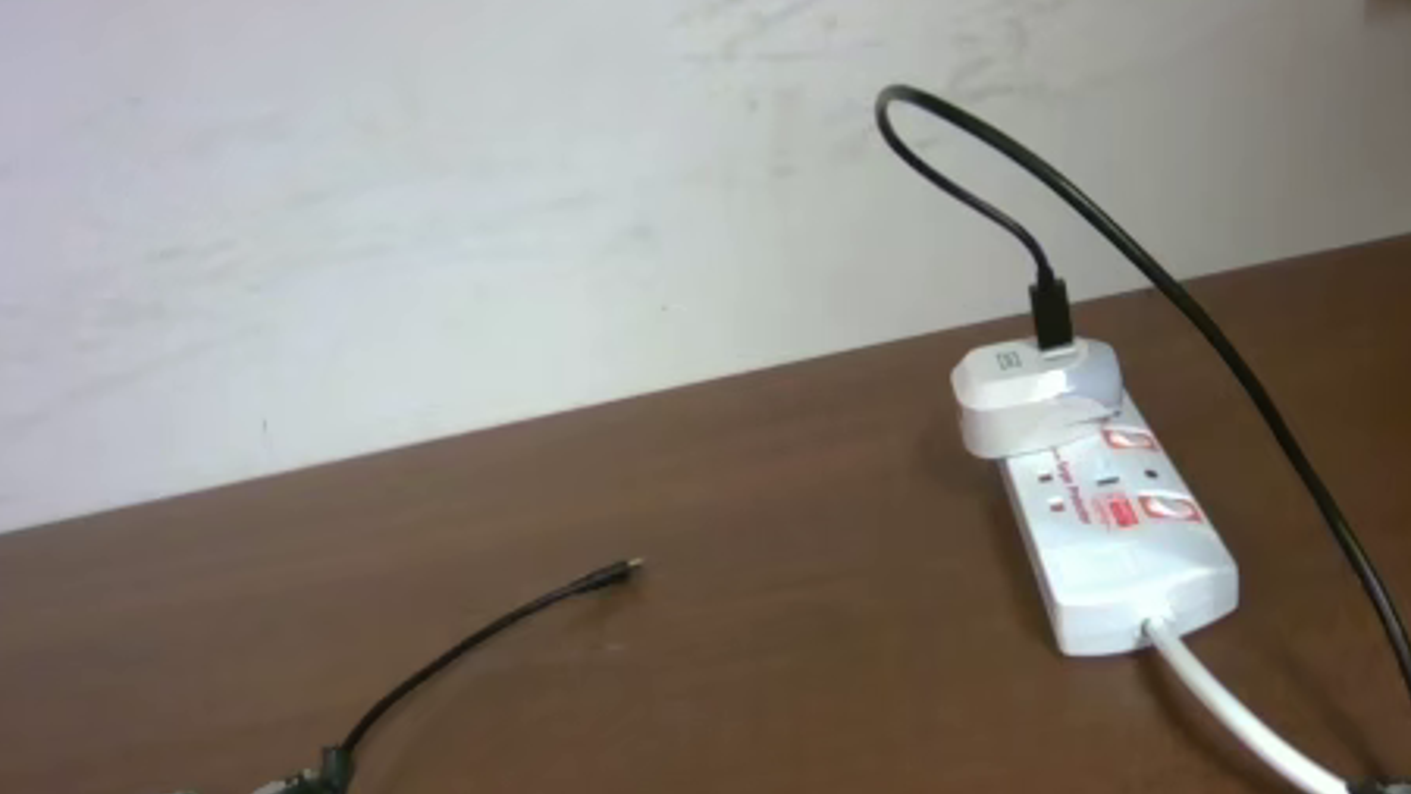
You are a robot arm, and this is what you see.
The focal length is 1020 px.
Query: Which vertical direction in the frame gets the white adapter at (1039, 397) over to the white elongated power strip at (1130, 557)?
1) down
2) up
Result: 1
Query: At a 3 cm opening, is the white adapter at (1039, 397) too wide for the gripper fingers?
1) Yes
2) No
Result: 1
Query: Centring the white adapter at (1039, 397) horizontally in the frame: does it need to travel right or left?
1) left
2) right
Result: 1
